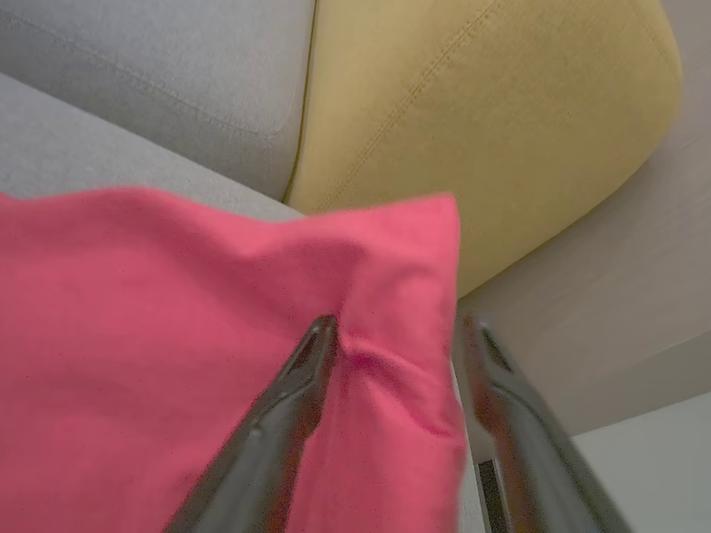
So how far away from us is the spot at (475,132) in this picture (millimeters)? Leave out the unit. 348
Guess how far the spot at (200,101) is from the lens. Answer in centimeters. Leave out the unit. 41
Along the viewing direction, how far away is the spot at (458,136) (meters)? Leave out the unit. 0.35
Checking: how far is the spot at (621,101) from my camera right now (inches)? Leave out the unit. 13
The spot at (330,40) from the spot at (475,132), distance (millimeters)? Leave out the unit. 371
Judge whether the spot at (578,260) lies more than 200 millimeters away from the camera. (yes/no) yes
